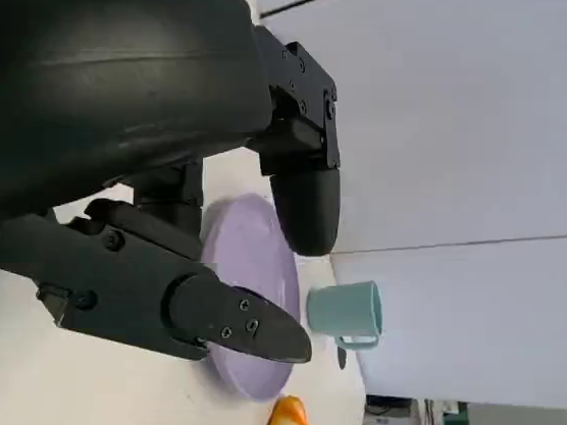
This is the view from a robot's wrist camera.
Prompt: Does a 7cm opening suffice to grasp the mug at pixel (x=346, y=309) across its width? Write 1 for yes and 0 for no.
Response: 0

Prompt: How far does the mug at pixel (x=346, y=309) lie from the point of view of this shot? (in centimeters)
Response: About 57.9cm from the camera.

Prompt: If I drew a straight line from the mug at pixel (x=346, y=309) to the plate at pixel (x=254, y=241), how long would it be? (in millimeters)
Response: approx 203mm

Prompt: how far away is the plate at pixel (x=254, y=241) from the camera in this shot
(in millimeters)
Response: 455mm, roughly.

